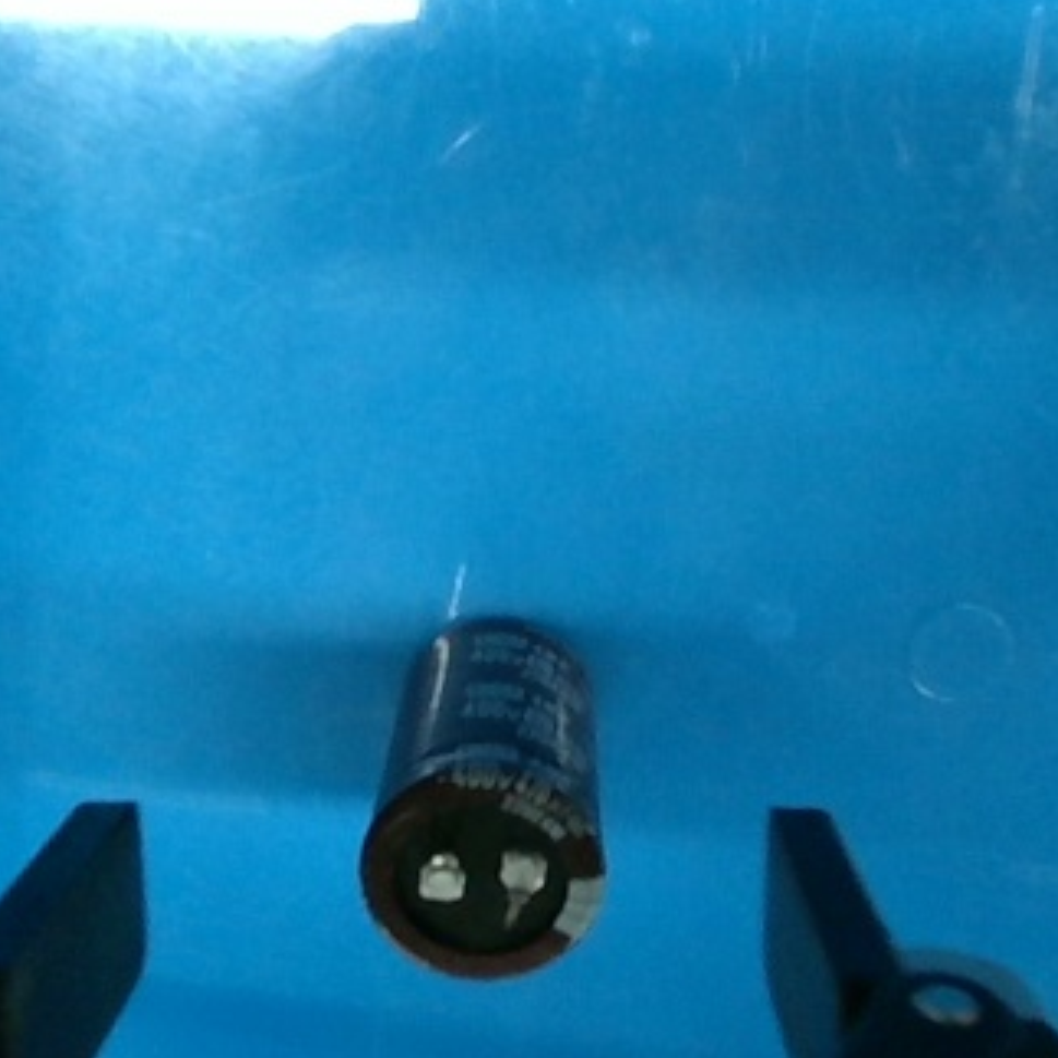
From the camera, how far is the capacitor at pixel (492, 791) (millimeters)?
154 mm
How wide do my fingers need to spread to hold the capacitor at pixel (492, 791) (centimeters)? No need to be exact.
3 cm
